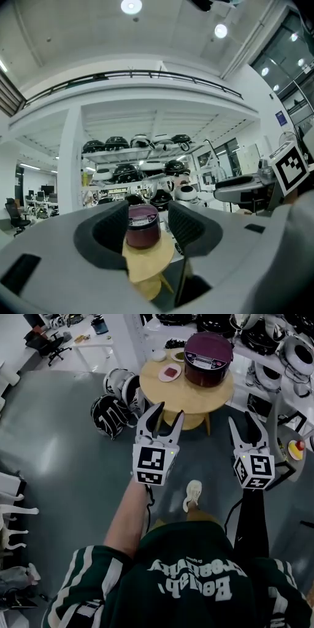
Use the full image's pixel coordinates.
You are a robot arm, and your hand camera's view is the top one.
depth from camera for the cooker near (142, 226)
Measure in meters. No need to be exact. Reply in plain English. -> The cooker near (142, 226) has a depth from the camera of 0.42 m.
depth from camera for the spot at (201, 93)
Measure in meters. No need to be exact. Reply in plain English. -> The spot at (201, 93) has a depth from the camera of 1.64 m.
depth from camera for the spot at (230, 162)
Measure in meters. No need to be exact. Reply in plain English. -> The spot at (230, 162) has a depth from the camera of 4.25 m.
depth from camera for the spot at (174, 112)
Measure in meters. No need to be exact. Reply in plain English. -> The spot at (174, 112) has a depth from the camera of 2.16 m.
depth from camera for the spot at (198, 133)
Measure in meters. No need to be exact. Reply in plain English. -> The spot at (198, 133) has a depth from the camera of 3.57 m.
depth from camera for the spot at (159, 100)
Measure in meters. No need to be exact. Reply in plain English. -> The spot at (159, 100) has a depth from the camera of 1.40 m.
